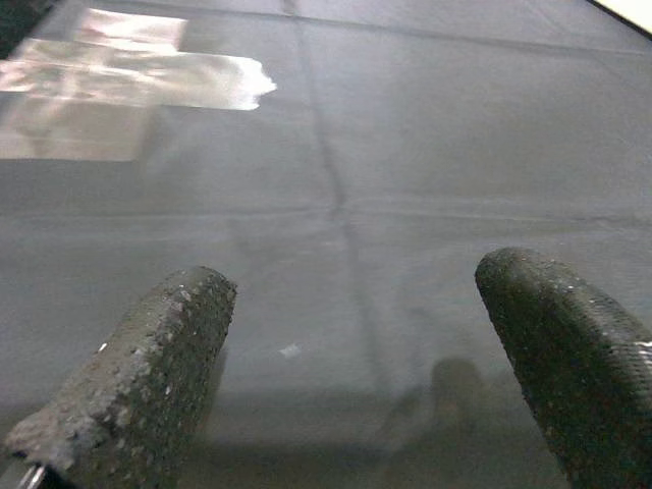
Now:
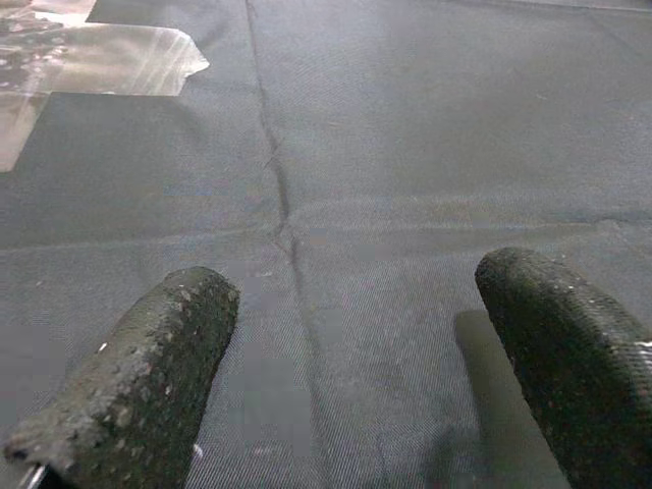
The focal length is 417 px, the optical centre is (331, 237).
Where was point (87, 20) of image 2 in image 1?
[178, 50]
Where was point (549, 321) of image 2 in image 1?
on the gripper
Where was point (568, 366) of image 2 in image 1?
on the gripper
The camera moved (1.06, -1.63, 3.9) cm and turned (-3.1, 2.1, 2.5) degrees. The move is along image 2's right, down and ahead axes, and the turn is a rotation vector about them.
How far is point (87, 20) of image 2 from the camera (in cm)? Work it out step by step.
Same point in image 1: (178, 50)
Lens distortion: small
Corrected for the turn = (178, 50) rotated by (3.1, -2.1, -2.5) degrees = (147, 27)
Shift in x = 147 - 87 = 60 px
Pixels from centre = 147 - 331 = -184 px
Depth = (focal length * move right - pixels from centre * move ahead) / shift = (417 * 1.06 - (-184) * 3.9) / 60 = (442.02 - (-717.6)) / 60 = 1159.62 / 60 = 19.3 cm
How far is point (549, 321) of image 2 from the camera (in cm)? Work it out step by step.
Same point in image 1: it moves with the camera, so can't triangulate
Estimated depth ≈ 7.2 cm
